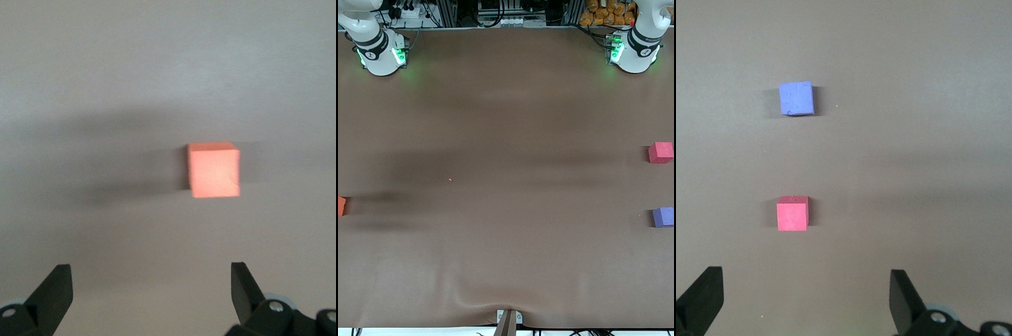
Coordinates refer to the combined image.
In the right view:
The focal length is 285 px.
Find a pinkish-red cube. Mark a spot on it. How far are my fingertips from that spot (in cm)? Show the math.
Where the fingertips would meet: at (806, 285), depth ≈ 16.4 cm
Pinkish-red cube: at (792, 213), depth ≈ 58.5 cm
Ahead = object depth - fingertip depth = 58.5 - 16.4 = 42.1 cm
Right of the fingertips ≈ -5.5 cm
Down from the fingertips ≈ 1.2 cm
Distance = sqrt(ahead^2 + right^2 + down^2) = sqrt(42.1^2 + (-5.5)^2 + 1.2^2) = 42.5 cm
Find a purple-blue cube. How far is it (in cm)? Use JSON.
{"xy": [795, 98], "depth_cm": 54.4}
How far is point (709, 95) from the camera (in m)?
0.601
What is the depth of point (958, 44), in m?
0.577
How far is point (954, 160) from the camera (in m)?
0.619
